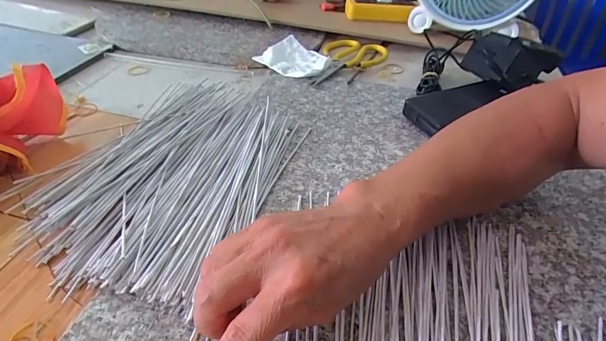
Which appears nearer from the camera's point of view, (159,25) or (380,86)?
(380,86)

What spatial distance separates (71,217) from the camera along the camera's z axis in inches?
12.36

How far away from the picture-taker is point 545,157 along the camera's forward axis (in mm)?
284

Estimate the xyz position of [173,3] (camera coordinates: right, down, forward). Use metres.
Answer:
(-0.272, -0.351, 0.737)

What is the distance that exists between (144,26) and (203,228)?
0.553m

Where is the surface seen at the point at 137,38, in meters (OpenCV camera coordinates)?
(-0.299, -0.238, 0.634)

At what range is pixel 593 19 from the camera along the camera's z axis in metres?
1.120

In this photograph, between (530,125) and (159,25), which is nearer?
(530,125)

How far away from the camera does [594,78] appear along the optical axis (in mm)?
285

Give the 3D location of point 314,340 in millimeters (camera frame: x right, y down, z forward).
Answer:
(8, 118, 242)

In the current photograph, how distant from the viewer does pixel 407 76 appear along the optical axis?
55.9 centimetres

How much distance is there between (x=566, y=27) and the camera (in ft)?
3.716

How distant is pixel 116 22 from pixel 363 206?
0.681 m

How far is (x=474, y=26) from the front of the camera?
594 mm

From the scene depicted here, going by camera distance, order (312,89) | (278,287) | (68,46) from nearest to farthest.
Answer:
(278,287) < (312,89) < (68,46)

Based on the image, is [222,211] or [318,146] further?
[318,146]

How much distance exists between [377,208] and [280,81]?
33.4cm

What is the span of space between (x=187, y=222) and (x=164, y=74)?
0.366 meters

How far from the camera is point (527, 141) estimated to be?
279 mm

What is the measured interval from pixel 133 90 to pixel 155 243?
1.129 feet

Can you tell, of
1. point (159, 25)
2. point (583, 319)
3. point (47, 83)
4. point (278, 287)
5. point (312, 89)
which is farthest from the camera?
point (159, 25)

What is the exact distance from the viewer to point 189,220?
0.306 meters

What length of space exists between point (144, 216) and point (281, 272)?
16.7cm
